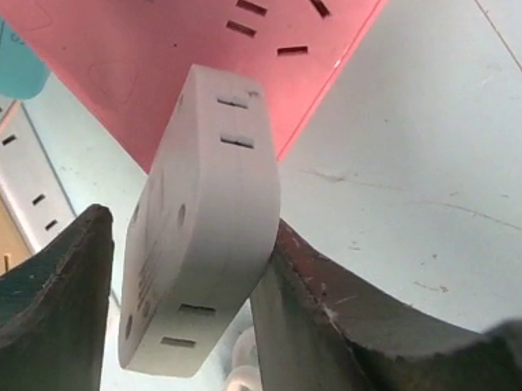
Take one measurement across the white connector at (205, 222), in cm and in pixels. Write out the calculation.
True span ≈ 6.8 cm
Edges: (155, 373), (253, 80)
Span in pixels = √((253 - 155)² + (373 - 80)²) = 309 px
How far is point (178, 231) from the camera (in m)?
0.11
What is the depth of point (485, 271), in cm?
18.3
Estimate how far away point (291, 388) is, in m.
0.09
